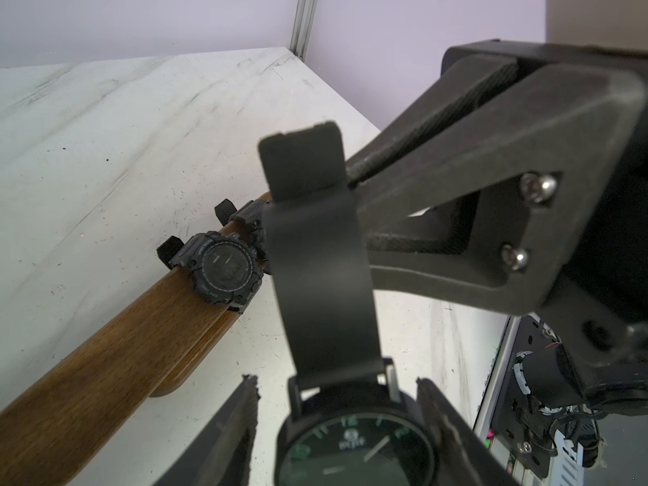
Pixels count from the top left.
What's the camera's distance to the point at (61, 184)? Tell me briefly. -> It's 317 millimeters away.
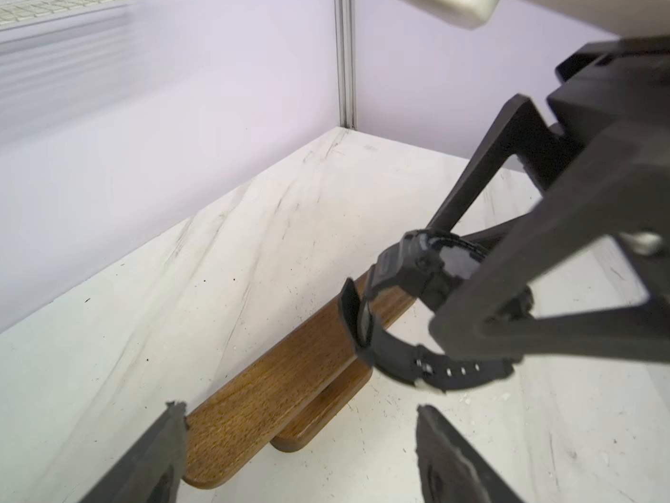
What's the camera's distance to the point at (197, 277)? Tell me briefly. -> It's 454 millimeters away.
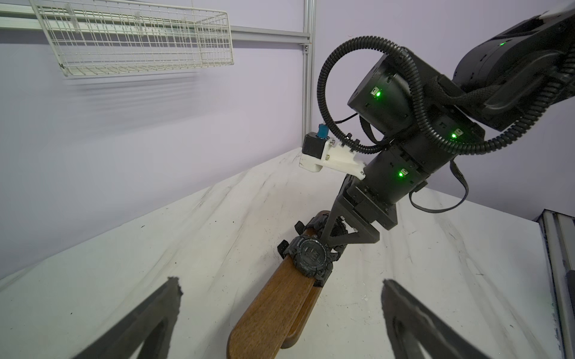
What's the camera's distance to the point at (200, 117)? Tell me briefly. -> It's 570 millimeters away.
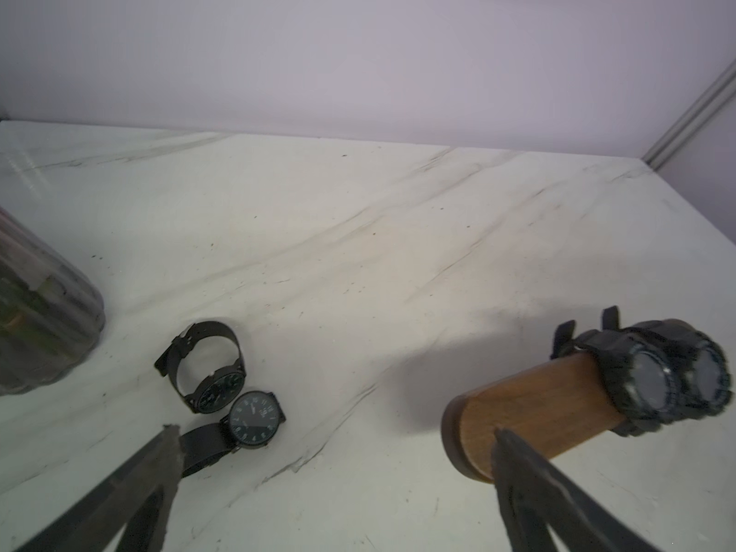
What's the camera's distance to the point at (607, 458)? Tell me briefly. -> It's 301 millimeters away.
